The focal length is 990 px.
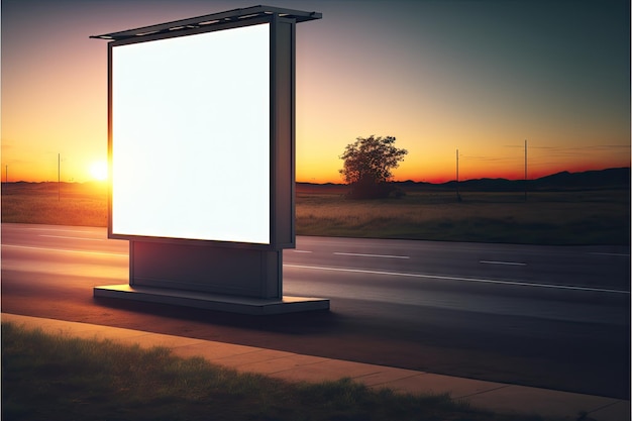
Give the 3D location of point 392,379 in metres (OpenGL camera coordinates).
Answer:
(0.73, -1.61, -9.45)

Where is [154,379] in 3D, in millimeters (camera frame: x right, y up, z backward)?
(-1529, -1601, -9414)

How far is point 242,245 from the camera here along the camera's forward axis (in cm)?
1500

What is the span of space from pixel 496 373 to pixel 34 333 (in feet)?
18.2

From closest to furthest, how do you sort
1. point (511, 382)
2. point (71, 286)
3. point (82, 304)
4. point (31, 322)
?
point (511, 382), point (31, 322), point (82, 304), point (71, 286)

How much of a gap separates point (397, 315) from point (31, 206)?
218ft

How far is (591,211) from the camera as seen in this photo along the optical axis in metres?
57.3

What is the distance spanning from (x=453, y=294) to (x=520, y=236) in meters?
28.1

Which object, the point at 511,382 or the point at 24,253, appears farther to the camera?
the point at 24,253

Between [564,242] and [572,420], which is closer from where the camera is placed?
[572,420]

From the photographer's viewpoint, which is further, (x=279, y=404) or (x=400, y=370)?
(x=400, y=370)

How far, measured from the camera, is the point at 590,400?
866cm

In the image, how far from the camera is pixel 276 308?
1477 centimetres

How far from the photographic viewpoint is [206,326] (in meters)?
13.6

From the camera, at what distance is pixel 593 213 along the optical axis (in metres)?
54.0

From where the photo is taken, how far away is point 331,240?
119ft

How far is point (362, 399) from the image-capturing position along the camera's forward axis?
855cm

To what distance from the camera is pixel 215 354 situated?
35.3 feet

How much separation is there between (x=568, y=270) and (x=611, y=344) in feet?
36.3

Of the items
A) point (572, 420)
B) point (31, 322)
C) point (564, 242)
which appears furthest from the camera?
point (564, 242)

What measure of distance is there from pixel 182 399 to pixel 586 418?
3.39 metres

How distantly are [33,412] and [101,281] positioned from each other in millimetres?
12126

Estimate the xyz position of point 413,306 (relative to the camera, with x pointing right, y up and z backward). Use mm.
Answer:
(1559, -1535, -15867)
